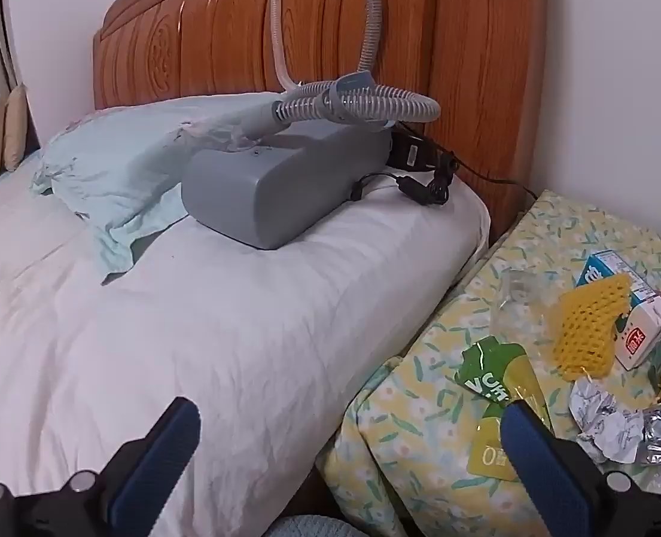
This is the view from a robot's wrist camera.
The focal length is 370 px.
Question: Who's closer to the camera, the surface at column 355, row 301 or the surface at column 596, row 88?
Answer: The surface at column 355, row 301.

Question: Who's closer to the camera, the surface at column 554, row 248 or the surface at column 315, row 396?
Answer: The surface at column 315, row 396.

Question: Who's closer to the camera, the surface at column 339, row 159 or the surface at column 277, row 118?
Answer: The surface at column 277, row 118.

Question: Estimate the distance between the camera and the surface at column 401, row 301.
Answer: Approx. 32.8 centimeters.

